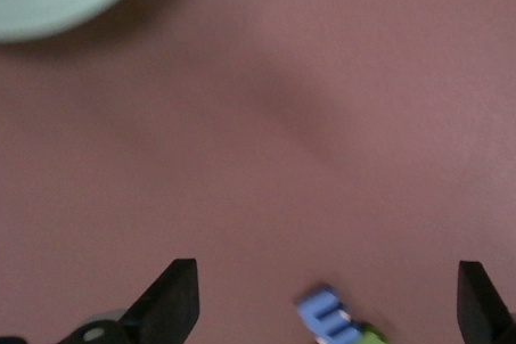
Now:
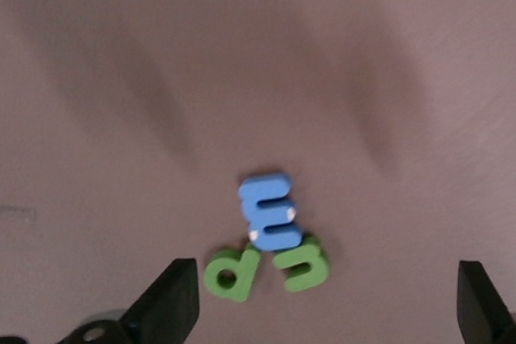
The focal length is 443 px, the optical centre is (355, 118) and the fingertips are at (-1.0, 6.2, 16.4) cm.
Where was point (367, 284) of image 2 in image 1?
out of view
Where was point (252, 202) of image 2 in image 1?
[311, 317]
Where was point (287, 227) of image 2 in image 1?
[347, 328]
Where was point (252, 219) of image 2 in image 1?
[316, 330]
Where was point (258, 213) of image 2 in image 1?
[319, 324]
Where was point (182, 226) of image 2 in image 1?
out of view
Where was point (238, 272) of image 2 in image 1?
out of view
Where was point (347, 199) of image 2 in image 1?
[383, 287]
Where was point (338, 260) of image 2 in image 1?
[395, 337]
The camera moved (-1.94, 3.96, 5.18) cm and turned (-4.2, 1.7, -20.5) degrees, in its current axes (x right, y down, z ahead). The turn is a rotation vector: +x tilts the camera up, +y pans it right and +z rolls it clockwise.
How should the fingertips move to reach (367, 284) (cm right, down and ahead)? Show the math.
Match in image 1: out of view, so can't triangulate
Depth by eye ~ 22.8 cm
Right of the camera = (x - centre x) * depth / focal length = (367 - 355) * 22.8 / 443 = 0.6 cm
Down from the camera = (y - centre y) * depth / focal length = (284 - 118) * 22.8 / 443 = 8.5 cm
Offset = (right, down, depth) - fingertips = (0.6, 8.5, 22.8) - (-1.0, 6.2, 16.4) = (1.6, 2.3, 6.4) cm
Between the fingers? no
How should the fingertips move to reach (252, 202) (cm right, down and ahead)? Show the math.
Match in image 1: (311, 317)
Lens distortion: small
With the camera's turn undone = (311, 317) rotated by (4.2, -1.7, 20.5) degrees = (239, 251)
Parallax in y = 251 - 202 = 49 px
Pixels from centre = 251 - 118 = 133 px
Depth = (focal length * move down - pixels from centre * move ahead) / parallax = (443 * 3.96 - 133 * 5.18) / 49 = (1754.28 - 688.94) / 49 = 1065.34 / 49 = 21.7 cm
Right of the camera = (x - centre x) * depth / focal length = (252 - 355) * 21.7 / 443 = -5.0 cm
Down from the camera = (y - centre y) * depth / focal length = (202 - 118) * 21.7 / 443 = 4.1 cm
Offset = (right, down, depth) - fingertips = (-5.0, 4.1, 21.7) - (-1.0, 6.2, 16.4) = (-4.0, -2.1, 5.3) cm
Between the fingers? no
